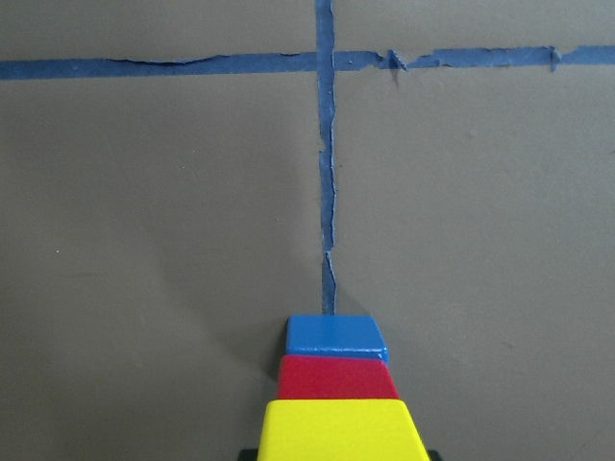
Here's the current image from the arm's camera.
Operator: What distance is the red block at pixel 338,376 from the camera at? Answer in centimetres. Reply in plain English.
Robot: From where the picture was taken, the red block at pixel 338,376 is about 19.4 centimetres away.
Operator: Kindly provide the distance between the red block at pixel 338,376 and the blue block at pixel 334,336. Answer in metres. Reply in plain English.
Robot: In the real scene, the red block at pixel 338,376 and the blue block at pixel 334,336 are separated by 0.037 metres, point to point.
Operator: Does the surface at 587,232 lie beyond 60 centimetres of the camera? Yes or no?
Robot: no
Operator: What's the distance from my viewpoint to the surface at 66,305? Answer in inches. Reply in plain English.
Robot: The estimated depth of the surface at 66,305 from the camera is 10.2 inches.
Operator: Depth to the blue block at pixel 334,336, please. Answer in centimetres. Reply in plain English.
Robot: The blue block at pixel 334,336 appears at a camera distance of 23.0 centimetres.
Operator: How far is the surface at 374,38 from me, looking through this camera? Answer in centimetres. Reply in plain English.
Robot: Seen from the camera, the surface at 374,38 lies at a depth of 24.1 centimetres.
